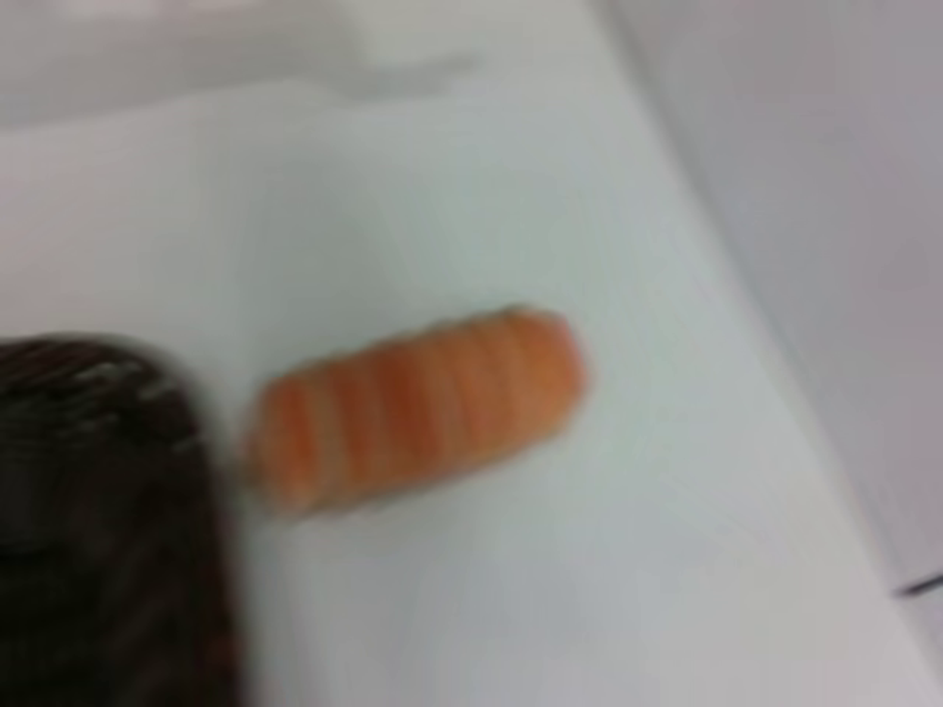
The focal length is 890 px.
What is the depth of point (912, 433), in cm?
38.6
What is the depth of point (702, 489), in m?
0.405
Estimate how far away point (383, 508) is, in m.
0.371
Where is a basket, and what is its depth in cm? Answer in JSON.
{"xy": [103, 516], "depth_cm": 34.7}
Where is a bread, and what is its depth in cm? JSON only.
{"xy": [420, 405], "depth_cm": 35.3}
